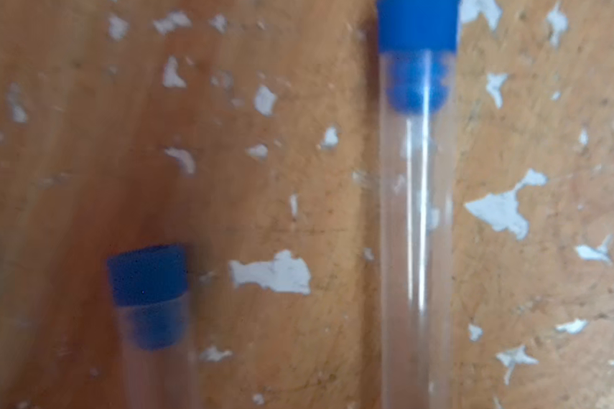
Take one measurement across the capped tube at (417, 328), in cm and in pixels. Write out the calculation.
Physical span: about 1.6 cm
Endpoints: (380, 328), (449, 328)
Span in pixels = 449 - 380 = 69 px
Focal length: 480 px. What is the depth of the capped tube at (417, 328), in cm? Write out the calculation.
Depth = focal length * physical span / span in pixels = 480 * 1.6 / 69 = 11.1 cm
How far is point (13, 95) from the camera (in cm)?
11.8
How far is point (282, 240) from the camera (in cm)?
11.2
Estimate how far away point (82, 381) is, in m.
0.124
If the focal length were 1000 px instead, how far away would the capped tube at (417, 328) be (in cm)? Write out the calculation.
Depth = focal length * physical span / span in pixels = 1000 * 1.6 / 69 = 23.2 cm
